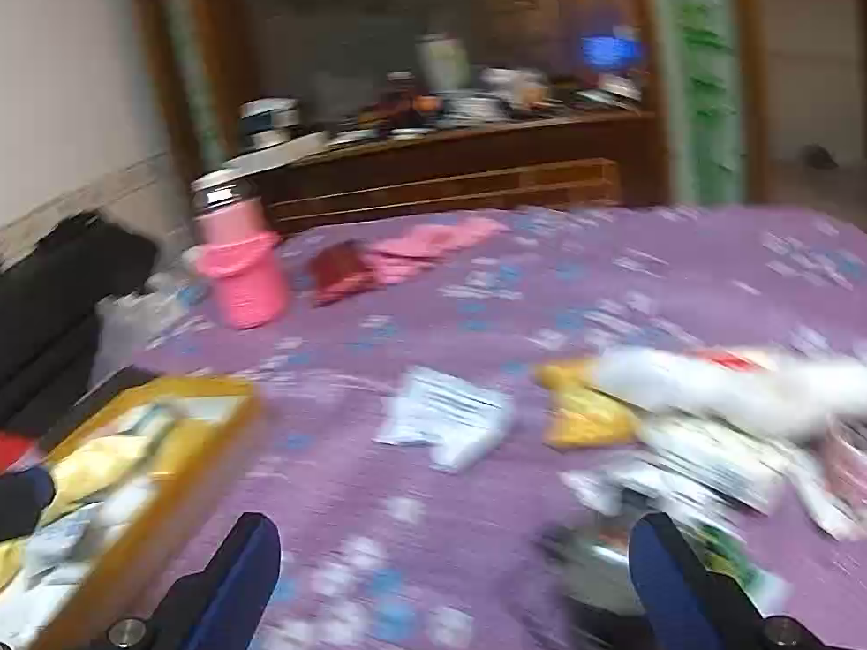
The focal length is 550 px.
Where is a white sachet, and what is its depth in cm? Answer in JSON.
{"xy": [449, 414], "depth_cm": 36.1}
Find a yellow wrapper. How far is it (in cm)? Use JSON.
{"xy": [582, 414], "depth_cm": 33.5}
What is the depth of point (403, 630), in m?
0.24
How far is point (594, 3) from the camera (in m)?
1.08
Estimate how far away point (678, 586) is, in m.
0.09
